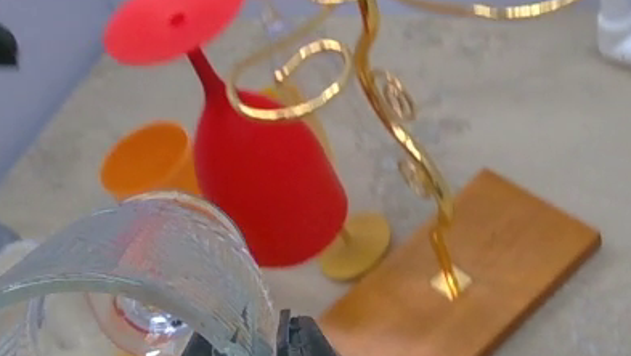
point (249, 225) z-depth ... 402 mm
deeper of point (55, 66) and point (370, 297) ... point (55, 66)
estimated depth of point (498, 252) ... 579 mm
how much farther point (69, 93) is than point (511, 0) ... 244 mm
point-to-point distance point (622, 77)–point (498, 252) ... 236 mm
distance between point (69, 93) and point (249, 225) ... 740 mm
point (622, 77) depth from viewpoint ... 682 mm
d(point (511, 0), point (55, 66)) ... 644 mm
